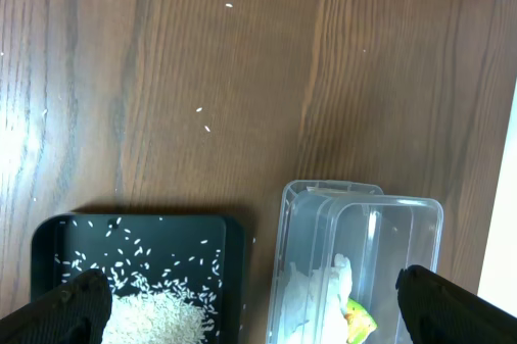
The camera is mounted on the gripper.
In this image, the black tray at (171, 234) sits on the gripper's left.
The fingertips would draw even with the black tray after a forward move of 8.3 in.
